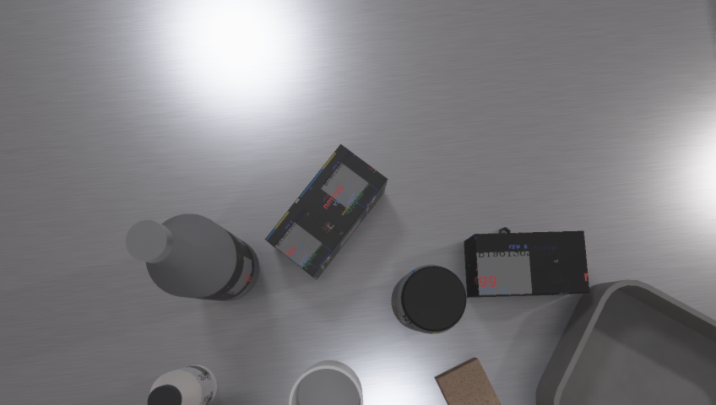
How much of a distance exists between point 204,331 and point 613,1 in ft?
2.17

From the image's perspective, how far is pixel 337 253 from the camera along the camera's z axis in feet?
2.49

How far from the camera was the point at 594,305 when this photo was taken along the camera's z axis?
0.69 meters

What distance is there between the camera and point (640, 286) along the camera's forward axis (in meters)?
0.69

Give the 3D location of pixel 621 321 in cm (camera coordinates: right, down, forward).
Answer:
(31.0, 14.1, 74.5)

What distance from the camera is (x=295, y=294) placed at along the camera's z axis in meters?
0.75

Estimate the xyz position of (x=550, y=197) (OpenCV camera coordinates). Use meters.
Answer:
(0.235, -0.006, 0.773)

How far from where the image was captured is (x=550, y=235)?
0.69m

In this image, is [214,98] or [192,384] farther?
[214,98]

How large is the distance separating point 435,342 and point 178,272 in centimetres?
34.0

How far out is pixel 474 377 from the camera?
2.334ft

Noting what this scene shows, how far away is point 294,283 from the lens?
0.75 m

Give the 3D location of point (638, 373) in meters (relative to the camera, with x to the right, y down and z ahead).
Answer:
(0.327, 0.199, 0.735)

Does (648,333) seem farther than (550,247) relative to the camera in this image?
Yes

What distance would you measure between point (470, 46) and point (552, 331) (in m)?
0.37

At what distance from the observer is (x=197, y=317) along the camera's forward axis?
0.75 meters

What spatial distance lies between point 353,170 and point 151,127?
274 millimetres

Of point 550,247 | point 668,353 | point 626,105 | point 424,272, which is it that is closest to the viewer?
point 424,272

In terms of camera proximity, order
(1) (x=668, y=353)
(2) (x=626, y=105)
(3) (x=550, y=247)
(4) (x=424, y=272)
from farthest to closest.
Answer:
(2) (x=626, y=105)
(1) (x=668, y=353)
(3) (x=550, y=247)
(4) (x=424, y=272)

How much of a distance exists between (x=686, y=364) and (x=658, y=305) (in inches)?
3.29

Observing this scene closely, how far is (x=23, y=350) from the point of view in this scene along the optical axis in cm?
73.8

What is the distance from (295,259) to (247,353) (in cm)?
14.4

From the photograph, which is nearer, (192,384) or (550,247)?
(192,384)
